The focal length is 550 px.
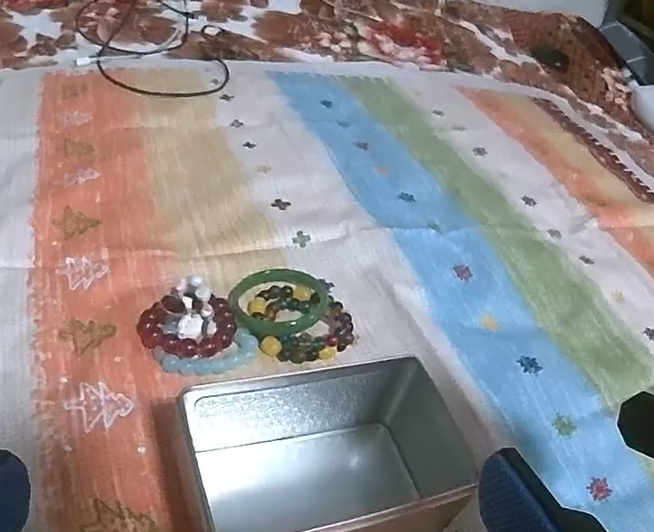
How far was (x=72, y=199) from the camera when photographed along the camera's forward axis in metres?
0.46

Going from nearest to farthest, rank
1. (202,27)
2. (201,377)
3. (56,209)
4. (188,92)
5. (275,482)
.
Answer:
(275,482), (201,377), (56,209), (188,92), (202,27)

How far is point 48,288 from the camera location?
371 millimetres

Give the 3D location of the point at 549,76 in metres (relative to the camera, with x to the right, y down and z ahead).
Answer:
(0.484, -0.407, 1.074)

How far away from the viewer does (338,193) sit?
55.5 centimetres

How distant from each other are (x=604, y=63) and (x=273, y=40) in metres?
0.80

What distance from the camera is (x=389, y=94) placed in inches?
31.75

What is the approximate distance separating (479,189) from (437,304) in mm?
233

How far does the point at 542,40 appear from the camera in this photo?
3.742 ft

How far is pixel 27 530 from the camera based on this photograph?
231 millimetres

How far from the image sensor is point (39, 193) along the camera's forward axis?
454 millimetres

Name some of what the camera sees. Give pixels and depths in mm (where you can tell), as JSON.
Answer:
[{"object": "dark red bead bracelet", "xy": [187, 330]}, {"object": "green bangle", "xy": [279, 301]}, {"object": "empty silver tin box", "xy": [318, 474], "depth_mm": 309}]

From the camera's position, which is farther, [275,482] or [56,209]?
[56,209]

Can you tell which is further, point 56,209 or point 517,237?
point 517,237

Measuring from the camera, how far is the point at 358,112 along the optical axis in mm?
731

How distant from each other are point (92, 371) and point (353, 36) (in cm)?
81.9

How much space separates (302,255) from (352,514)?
233mm

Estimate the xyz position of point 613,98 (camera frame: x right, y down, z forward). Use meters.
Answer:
(0.653, -0.380, 1.093)
